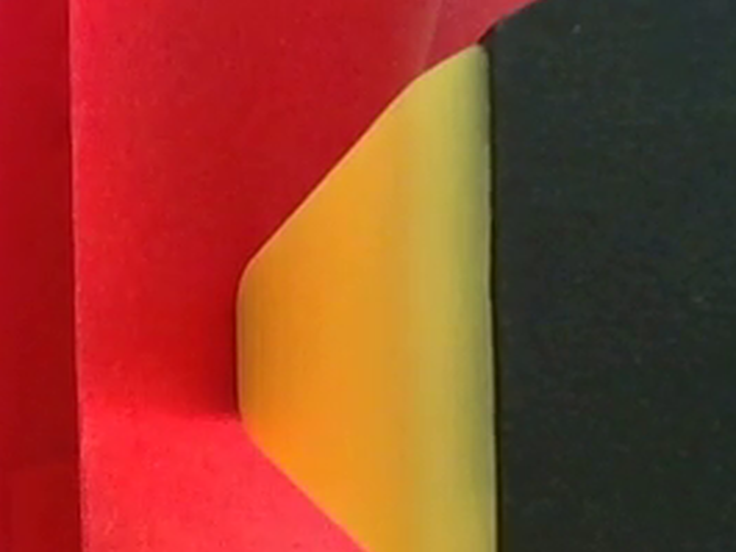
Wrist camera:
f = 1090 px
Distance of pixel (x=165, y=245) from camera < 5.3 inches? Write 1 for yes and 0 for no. 1
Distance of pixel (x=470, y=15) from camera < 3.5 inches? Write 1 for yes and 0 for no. 0
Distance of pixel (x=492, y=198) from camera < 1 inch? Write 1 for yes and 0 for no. 0
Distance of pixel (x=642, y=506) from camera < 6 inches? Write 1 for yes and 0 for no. 1
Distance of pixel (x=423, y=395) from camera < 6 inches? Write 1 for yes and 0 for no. 1
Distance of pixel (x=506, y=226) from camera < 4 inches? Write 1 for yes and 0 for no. 1
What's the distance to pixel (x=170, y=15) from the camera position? roughly 4.2 inches
